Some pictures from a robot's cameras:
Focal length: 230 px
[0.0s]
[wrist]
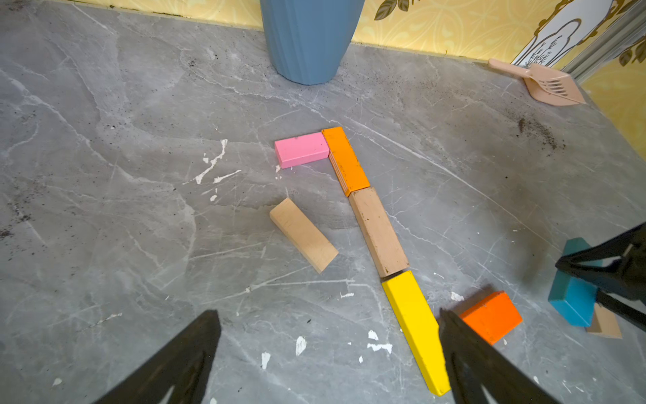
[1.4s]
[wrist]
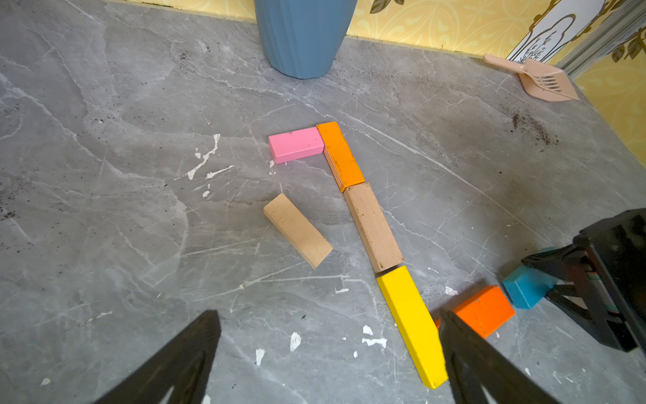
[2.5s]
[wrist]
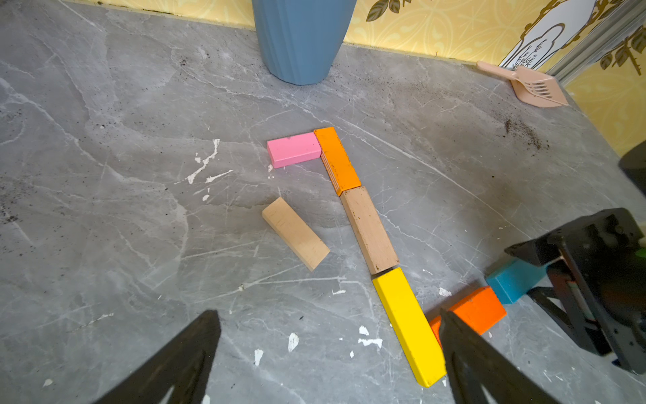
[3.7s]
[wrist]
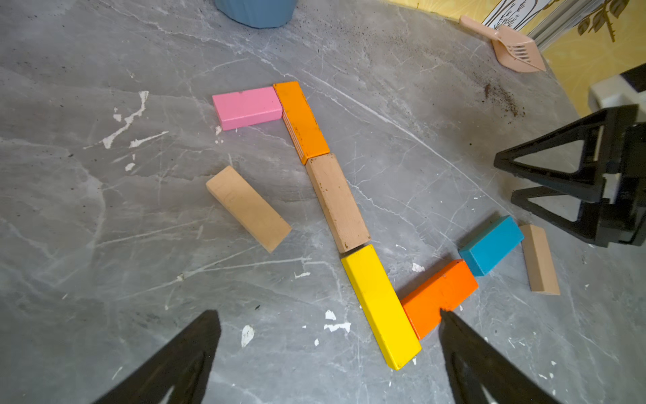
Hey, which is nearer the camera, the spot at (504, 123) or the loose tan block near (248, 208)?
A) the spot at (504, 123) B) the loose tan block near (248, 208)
B
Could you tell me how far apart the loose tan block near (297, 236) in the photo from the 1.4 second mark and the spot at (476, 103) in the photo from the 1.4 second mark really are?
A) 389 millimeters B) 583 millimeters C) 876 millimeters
A
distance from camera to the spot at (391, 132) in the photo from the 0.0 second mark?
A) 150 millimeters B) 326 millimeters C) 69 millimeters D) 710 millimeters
B
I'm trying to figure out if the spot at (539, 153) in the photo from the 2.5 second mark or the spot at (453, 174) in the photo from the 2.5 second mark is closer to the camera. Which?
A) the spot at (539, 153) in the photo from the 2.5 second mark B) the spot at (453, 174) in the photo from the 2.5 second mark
B
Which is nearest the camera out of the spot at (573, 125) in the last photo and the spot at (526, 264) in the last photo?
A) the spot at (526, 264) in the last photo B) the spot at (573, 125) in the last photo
B
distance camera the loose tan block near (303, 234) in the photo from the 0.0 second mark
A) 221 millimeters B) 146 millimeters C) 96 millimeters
A
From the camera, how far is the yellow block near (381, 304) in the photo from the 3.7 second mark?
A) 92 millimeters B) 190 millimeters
B
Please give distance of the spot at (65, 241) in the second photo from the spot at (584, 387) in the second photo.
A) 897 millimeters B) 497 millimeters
B
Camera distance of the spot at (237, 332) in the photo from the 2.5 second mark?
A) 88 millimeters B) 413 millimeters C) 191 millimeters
C
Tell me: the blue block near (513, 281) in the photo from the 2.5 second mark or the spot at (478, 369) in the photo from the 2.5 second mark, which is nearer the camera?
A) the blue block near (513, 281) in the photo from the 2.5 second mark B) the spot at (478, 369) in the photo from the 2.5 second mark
B
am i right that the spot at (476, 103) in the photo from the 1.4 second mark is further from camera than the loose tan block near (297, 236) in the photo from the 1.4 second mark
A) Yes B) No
A
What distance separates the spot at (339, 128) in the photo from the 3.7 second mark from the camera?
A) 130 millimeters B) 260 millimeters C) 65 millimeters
B
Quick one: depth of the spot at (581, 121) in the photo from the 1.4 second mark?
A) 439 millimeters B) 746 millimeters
A
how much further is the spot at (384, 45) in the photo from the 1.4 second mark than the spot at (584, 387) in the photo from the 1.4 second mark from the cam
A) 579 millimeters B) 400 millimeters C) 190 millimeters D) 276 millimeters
C
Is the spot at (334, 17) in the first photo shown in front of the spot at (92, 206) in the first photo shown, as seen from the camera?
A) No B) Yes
A
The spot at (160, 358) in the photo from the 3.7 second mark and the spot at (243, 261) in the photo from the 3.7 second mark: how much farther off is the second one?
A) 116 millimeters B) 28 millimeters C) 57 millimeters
A
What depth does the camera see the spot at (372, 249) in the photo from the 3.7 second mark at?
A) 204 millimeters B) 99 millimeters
A
